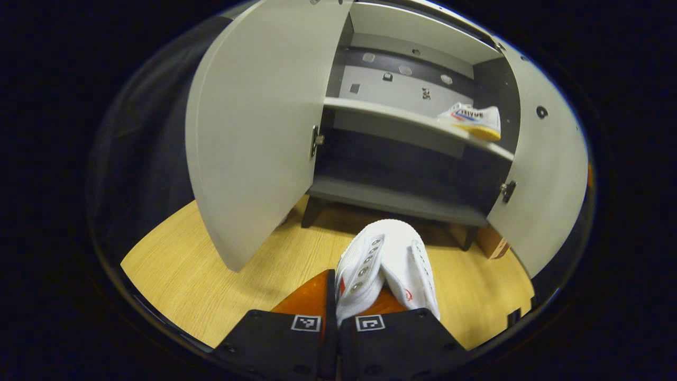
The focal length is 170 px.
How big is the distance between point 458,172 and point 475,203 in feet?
0.551

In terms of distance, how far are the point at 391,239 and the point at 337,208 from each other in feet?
1.130

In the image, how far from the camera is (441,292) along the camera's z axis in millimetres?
234

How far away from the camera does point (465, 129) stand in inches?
9.63

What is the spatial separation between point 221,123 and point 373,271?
14.8 centimetres

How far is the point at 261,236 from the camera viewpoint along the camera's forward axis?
0.187 metres

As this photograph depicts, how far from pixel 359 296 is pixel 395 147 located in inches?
20.87

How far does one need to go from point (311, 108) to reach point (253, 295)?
354 mm

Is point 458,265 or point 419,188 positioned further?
point 419,188

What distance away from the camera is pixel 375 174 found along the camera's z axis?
18.75 inches

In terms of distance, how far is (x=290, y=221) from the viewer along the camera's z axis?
39.1 cm

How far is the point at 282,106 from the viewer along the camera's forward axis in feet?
0.486

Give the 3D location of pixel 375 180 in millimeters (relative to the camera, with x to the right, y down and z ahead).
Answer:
(101, -43, 443)

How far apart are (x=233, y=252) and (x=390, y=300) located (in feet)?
0.472

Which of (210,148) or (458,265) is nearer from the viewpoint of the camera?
(210,148)

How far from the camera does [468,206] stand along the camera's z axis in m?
0.359

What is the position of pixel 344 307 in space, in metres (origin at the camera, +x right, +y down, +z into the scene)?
(0.004, 0.073, 0.076)

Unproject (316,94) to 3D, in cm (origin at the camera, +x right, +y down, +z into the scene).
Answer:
(-3.3, -17.7, 22.2)

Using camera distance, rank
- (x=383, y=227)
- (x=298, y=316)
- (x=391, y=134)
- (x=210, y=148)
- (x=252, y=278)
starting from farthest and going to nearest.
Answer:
(x=391, y=134) > (x=252, y=278) > (x=383, y=227) > (x=210, y=148) > (x=298, y=316)

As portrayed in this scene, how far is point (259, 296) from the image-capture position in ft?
0.683

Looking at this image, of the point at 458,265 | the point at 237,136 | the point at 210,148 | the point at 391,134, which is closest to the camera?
the point at 210,148

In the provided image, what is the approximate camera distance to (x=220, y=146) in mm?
91
